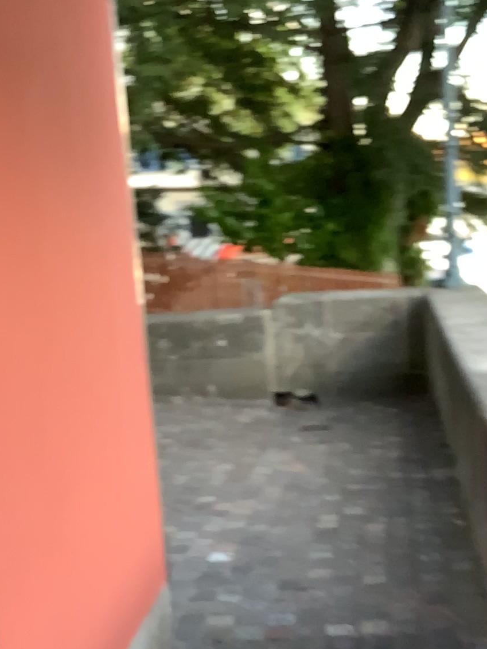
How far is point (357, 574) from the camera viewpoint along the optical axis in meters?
3.46

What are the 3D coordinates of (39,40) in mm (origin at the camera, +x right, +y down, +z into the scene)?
(-450, -625, 2048)

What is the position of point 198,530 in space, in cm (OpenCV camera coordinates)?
(-20, 91, 408)

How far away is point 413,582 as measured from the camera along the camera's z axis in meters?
3.34

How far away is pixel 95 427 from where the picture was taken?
213cm

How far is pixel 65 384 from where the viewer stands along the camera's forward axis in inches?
79.6

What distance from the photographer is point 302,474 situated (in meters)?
4.91

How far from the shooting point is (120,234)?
2.17m

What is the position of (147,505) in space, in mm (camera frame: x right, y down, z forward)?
(-279, 522, 2671)

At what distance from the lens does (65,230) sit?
2.11 meters

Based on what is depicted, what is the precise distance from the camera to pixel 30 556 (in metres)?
1.83

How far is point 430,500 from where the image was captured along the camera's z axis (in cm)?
428
